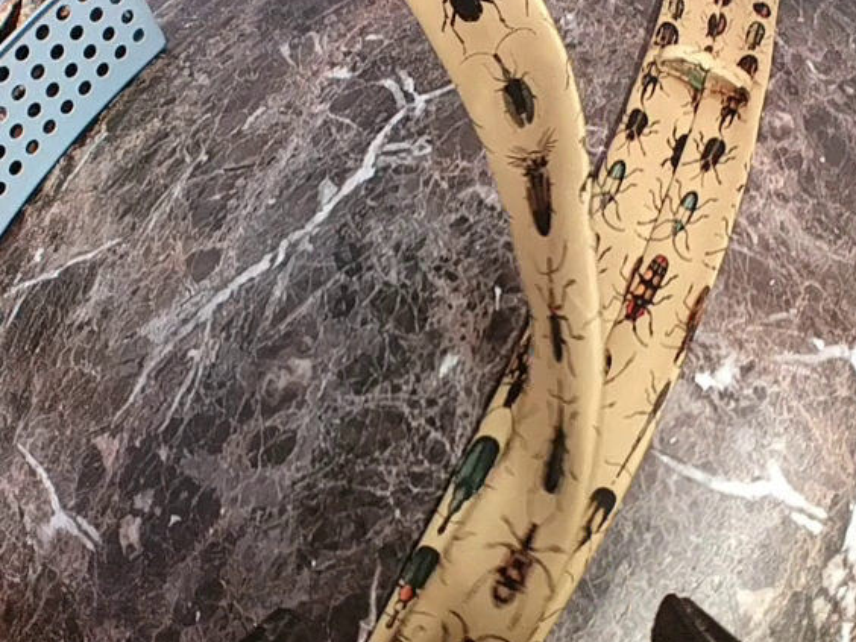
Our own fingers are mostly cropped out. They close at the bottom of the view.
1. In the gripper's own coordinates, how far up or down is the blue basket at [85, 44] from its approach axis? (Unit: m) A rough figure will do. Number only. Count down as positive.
-0.16
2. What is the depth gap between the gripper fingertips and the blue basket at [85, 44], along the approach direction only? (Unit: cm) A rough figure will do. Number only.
18
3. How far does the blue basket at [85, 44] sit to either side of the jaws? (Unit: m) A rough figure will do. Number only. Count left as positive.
+0.21
